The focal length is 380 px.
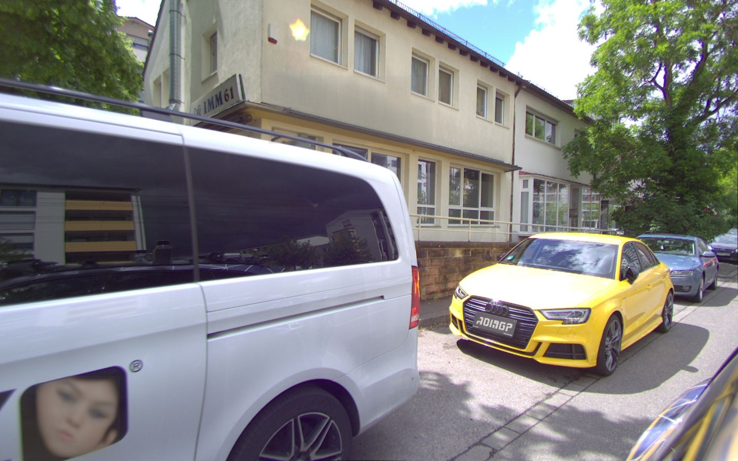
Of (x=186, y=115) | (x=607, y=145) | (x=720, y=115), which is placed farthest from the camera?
(x=720, y=115)

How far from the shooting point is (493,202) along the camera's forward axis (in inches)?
581

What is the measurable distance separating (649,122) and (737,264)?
6.90 metres

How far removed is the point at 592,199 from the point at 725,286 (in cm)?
1082

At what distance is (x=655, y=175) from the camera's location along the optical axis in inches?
700

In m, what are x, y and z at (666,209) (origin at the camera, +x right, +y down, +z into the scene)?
(12.00, -0.63, 15.15)

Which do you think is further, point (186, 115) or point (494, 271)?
point (494, 271)

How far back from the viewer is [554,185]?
59.0 ft

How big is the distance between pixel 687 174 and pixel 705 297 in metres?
10.2

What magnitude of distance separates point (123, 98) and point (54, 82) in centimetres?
21

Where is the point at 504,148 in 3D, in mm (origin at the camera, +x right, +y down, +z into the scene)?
(5340, -2860, 14519)

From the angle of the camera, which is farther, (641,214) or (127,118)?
(641,214)

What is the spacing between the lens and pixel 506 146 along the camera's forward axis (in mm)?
14648

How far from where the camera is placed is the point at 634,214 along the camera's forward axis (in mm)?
16052

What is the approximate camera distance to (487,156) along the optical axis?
41.3 ft

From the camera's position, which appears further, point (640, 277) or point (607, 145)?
point (607, 145)

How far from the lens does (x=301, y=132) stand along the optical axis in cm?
195

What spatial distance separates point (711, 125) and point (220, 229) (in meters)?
22.7

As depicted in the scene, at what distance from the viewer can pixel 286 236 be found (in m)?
1.76

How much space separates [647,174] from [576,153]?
278 cm

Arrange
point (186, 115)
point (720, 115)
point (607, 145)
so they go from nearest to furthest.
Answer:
point (186, 115)
point (607, 145)
point (720, 115)

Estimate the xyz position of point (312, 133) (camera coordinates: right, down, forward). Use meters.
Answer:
(-0.27, -0.47, 2.01)

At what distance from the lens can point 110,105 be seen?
55.5 inches
